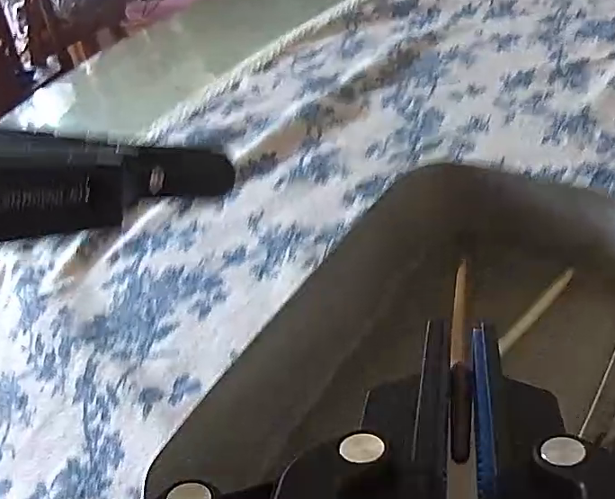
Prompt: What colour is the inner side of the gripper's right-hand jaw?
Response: It is blue.

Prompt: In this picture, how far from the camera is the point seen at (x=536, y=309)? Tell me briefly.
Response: 24.0 cm.

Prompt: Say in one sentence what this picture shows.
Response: A gripper holds a thin stick over a tray that sits on a flower-patterned cloth.

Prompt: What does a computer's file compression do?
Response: It makes files take up less storage space.

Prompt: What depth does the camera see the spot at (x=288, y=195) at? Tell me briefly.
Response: It's roughly 36.9 cm from the lens.

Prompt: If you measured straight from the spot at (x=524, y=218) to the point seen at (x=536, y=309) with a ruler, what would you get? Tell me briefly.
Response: I get 4.4 cm.

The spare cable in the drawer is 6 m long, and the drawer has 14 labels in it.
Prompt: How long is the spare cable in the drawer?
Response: 6 m

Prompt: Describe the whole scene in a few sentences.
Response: A shallow tray with rounded corners rests on a floral cloth, with at least one thin stick lying inside it. A gripper at the bottom of the view has another stick between its jaws. A dark, blurred object with lettering on it comes in from the left, and a smooth, shiny surface shows beyond the edge of the cloth.

